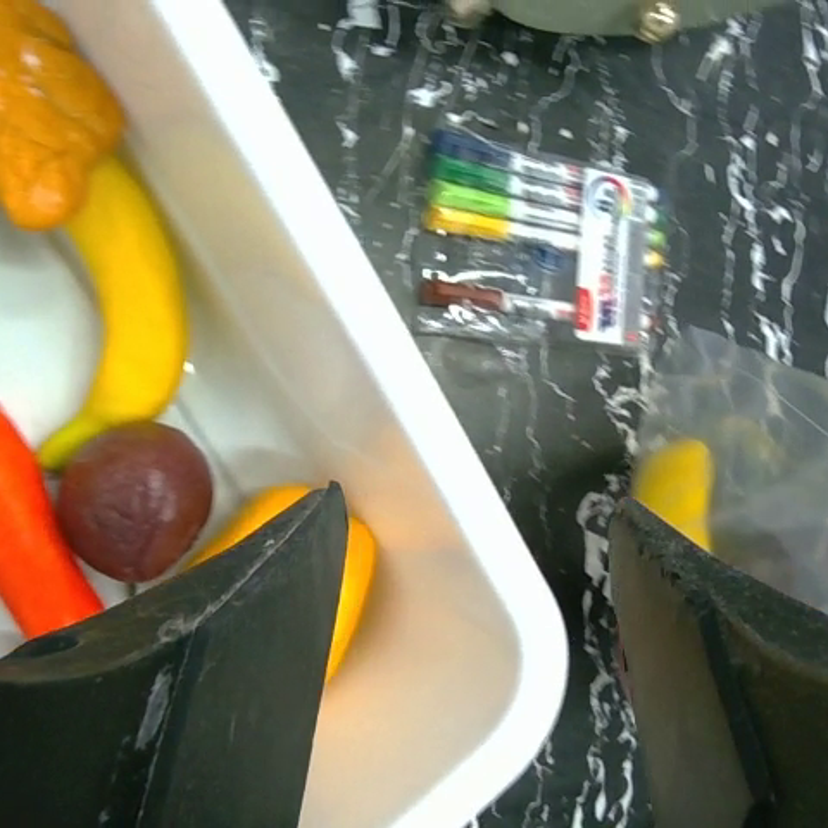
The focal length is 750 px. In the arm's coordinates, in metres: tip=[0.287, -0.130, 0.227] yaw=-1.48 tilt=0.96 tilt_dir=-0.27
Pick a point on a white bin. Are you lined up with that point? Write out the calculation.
White bin: at (311, 404)
Spot straight below the gripper: (280, 462)
Error right in the image ≈ 0.002 m
Error up in the image ≈ 0.024 m
Image right, in the arm's axes = (cos(yaw), sin(yaw)) = (cos(-1.48), sin(-1.48)) = (0.091, -0.996)
Image up, in the arm's axes = (-sin(yaw), cos(yaw)) = (0.996, 0.091)
Move = error right × image right + error up × image up = 0.002 × (0.091, -0.996) + 0.024 × (0.996, 0.091) = (0.024, 0.000) m
Target = tip + move = (0.287, -0.130) + (0.024, 0.000) = (0.311, -0.130) m
Distance to move = √(0.024² + 0.000²) = 0.024 m
Lined up (within 0.02 m)? 0.024 ≥ 0.02, so no
